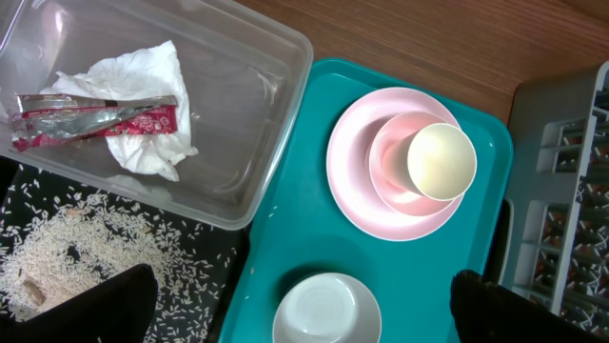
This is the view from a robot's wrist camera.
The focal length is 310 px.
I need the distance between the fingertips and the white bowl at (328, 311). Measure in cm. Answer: approximately 31.1 centimetres
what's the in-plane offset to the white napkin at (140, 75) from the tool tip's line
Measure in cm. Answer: 17.2 centimetres to the left, then 2.2 centimetres up
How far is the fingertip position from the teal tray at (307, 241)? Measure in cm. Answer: approximately 28.4 centimetres
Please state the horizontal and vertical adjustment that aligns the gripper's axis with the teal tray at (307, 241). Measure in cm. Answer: 0.2 centimetres to the right, then 16.8 centimetres down
